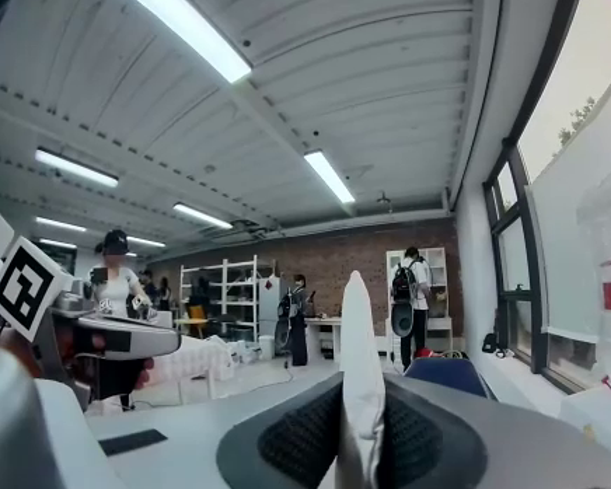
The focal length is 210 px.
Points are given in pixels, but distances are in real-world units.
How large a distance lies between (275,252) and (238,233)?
1.058 m

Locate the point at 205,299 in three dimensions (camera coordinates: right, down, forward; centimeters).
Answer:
(-252.6, 129.4, 516.5)

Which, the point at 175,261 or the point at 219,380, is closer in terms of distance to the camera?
the point at 219,380

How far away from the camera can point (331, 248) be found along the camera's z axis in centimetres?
468.0

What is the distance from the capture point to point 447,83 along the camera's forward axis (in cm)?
146.6

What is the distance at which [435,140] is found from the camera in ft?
7.349

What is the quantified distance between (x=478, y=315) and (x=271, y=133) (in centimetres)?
336.8

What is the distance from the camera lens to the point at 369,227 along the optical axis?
4.355m

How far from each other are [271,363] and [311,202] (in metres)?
3.185

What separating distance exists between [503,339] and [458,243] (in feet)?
6.709

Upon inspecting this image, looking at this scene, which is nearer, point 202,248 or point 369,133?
point 369,133

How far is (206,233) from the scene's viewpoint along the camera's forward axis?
5750mm

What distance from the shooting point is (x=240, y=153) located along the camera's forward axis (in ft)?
9.587

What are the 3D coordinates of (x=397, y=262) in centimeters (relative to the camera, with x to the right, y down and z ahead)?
(165.7, 31.9, 360.2)

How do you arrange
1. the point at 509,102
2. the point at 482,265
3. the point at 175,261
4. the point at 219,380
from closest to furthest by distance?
the point at 509,102 < the point at 482,265 < the point at 219,380 < the point at 175,261

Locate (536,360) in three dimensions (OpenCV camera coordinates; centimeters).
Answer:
(189.5, 97.5, 95.4)

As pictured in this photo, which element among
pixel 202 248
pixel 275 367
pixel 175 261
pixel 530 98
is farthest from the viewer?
pixel 175 261

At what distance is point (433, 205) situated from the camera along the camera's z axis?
152.67 inches

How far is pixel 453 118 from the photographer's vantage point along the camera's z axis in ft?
6.033

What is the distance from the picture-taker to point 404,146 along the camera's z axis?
2464 mm

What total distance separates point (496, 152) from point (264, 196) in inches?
150.95

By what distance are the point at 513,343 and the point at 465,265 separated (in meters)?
1.479

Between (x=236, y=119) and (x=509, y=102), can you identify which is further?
(x=236, y=119)
